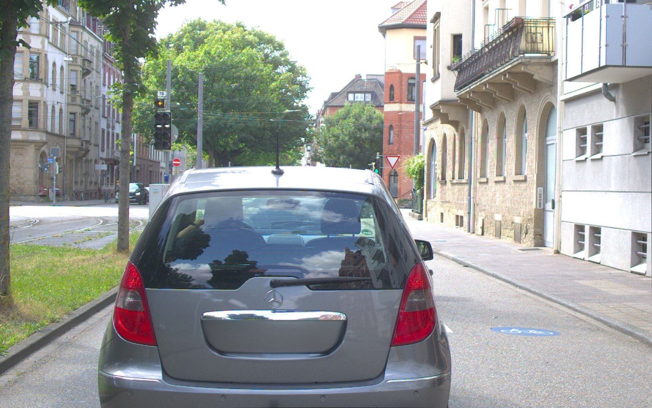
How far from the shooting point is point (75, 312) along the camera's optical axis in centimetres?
1260

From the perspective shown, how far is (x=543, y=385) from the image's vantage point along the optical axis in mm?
9121

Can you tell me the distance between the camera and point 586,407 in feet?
27.2

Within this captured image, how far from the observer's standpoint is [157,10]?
21894mm

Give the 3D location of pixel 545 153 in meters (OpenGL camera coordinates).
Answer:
(5.64, 1.17, -29.61)

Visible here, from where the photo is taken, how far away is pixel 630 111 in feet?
72.1

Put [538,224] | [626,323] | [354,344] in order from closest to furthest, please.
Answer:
1. [354,344]
2. [626,323]
3. [538,224]

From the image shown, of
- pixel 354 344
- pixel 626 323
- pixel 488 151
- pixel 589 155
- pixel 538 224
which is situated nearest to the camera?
pixel 354 344

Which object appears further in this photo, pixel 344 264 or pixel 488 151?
pixel 488 151

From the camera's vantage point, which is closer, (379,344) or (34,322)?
(379,344)

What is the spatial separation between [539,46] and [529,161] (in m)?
5.39

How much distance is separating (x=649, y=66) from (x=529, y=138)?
43.1 ft

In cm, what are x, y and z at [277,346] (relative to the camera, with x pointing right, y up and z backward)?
(-22, -69, -549)

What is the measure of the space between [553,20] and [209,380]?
2487 cm

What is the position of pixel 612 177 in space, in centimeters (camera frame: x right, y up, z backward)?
(573, 44, -2310)

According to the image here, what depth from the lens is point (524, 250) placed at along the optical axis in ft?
92.6

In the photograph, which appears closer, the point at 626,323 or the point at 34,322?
the point at 34,322

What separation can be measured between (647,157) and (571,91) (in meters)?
5.97

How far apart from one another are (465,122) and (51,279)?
28.5 meters

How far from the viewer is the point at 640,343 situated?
12.2m

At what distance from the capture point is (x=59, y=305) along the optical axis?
502 inches

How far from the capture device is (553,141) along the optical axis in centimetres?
2937

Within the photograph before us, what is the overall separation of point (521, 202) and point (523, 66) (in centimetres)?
541
